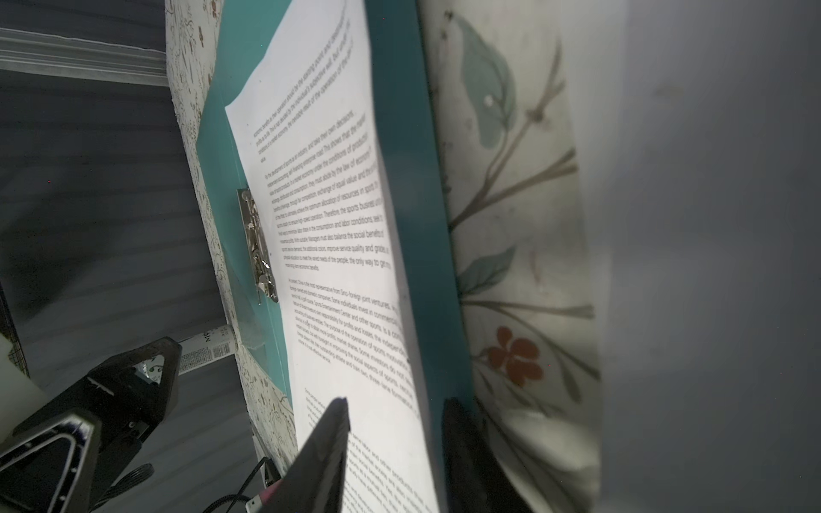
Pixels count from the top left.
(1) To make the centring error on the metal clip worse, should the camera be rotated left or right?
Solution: Right.
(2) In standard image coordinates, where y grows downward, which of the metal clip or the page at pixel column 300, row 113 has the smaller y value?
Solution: The page.
